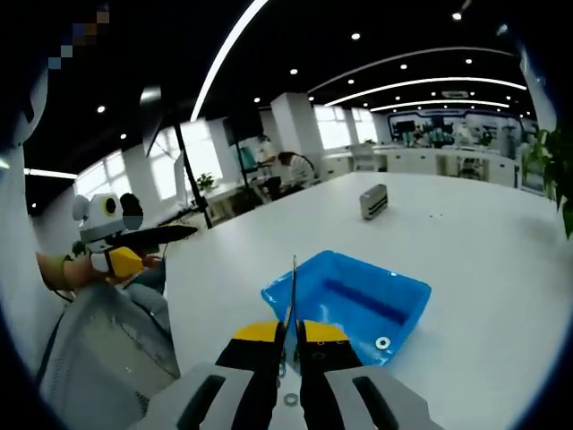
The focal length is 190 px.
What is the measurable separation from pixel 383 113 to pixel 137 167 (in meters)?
7.887

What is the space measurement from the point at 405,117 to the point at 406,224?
6.643 metres

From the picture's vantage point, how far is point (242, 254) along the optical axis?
44.8 centimetres

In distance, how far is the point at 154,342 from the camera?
190mm

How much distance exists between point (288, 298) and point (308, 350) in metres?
0.175

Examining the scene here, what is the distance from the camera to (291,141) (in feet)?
12.962

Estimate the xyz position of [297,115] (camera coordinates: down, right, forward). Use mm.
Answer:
(-2546, 194, 3651)

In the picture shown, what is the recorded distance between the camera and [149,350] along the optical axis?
16.7 cm

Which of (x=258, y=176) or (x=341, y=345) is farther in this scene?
(x=258, y=176)

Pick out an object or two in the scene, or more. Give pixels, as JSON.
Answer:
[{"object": "tweezers", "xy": [293, 291]}]

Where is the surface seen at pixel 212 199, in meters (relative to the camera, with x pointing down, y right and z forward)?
(-0.335, -0.844, 1.956)

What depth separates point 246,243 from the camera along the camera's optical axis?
0.508m

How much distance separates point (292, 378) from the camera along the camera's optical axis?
0.151 metres

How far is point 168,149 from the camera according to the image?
338.7 cm

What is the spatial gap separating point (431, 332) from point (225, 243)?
1.781ft

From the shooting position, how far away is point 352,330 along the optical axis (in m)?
0.189

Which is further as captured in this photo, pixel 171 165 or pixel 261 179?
pixel 171 165

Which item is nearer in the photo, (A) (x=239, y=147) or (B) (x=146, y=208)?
(A) (x=239, y=147)
